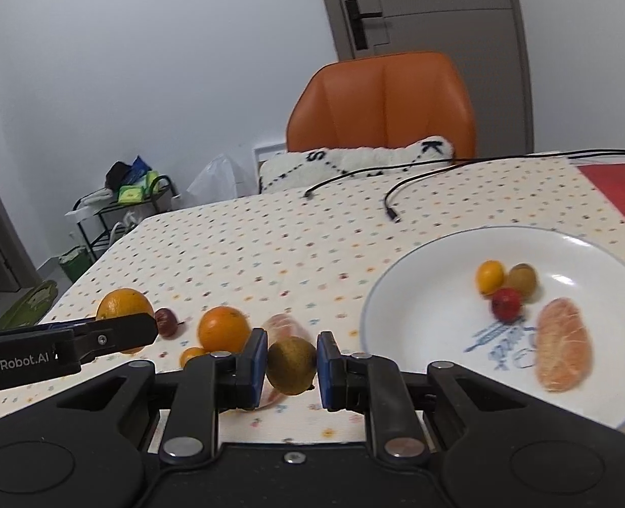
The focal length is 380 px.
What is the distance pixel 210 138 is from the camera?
5.949ft

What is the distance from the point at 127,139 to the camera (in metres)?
1.85

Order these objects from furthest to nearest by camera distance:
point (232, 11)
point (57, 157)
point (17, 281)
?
1. point (17, 281)
2. point (57, 157)
3. point (232, 11)

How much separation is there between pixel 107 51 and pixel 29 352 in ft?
6.85

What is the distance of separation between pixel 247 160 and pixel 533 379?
1.79 meters

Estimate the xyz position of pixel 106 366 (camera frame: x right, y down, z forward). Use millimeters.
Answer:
(-192, 106, 305)

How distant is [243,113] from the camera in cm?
172.3

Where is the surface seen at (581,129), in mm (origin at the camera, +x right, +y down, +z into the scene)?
(993, -447, 1066)

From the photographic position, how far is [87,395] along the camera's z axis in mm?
70

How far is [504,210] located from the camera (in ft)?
1.27

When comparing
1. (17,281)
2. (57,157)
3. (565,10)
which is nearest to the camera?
(565,10)

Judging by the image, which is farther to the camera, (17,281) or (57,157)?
(17,281)

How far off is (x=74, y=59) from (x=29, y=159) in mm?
828

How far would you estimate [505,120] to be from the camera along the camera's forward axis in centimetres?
155.4

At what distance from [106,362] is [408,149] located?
712 millimetres

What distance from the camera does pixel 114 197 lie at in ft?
6.09

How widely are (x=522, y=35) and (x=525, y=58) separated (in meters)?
0.11

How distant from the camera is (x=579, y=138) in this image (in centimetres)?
110.1

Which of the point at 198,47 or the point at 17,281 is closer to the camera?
the point at 198,47

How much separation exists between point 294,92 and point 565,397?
1.71 m

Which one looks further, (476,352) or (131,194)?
(131,194)

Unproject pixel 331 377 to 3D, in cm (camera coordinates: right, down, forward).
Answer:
(0.5, 3.3, 9.8)

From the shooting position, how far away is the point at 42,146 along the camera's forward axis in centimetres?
191.8
